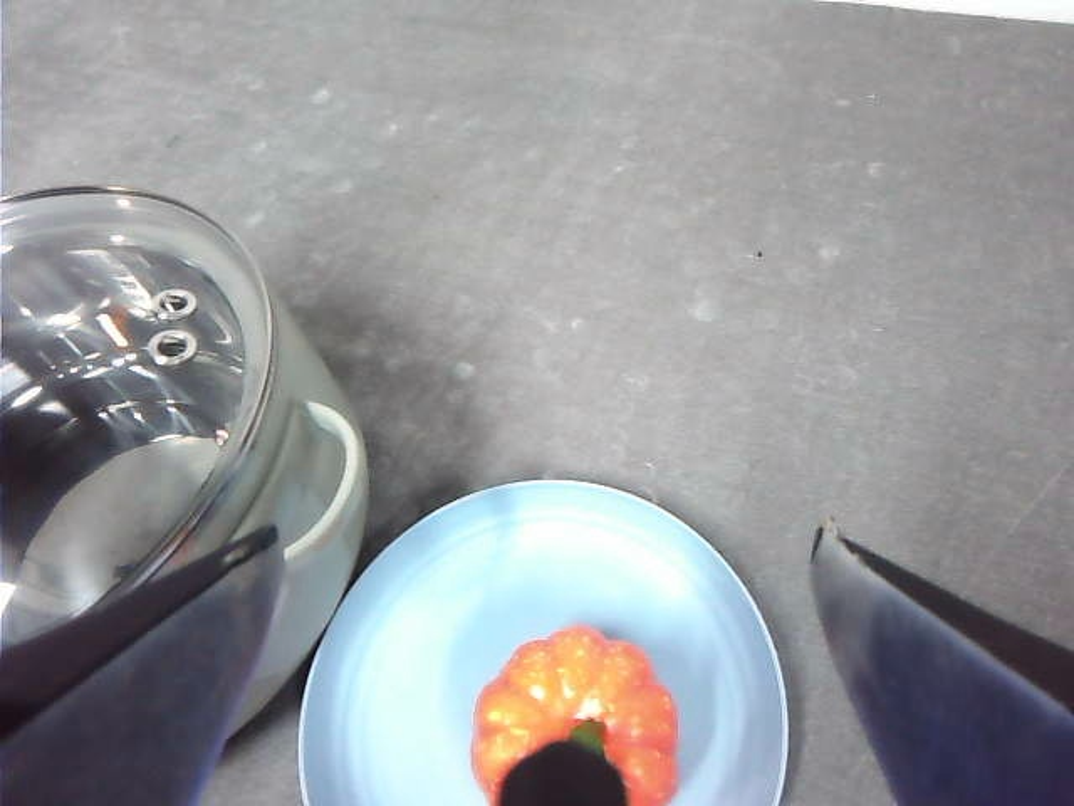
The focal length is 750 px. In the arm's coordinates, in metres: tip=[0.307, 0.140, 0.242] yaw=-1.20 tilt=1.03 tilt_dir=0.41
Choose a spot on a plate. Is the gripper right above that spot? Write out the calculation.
Plate: pixel (505, 588)
Spot straight below the gripper: (583, 798)
Gap right in the picture ≈ -0.035 m
Gap up in the picture ≈ 0.089 m
Picture right, in the arm's axes = (cos(yaw), sin(yaw)) = (cos(-1.20), sin(-1.20)) = (0.362, -0.932)
Picture up, in the arm's axes = (-sin(yaw), cos(yaw)) = (0.932, 0.362)
Move = gap right × picture right + gap up × picture up = -0.035 × (0.362, -0.932) + 0.089 × (0.932, 0.362) = (0.070, 0.065) m
New position = tip + move = (0.307, 0.140) + (0.070, 0.065) = (0.377, 0.205) m
Length of the move = √(0.070² + 0.065²) = 0.096 m
Lined up (within 0.02 m)? 0.096 ≥ 0.02, so no
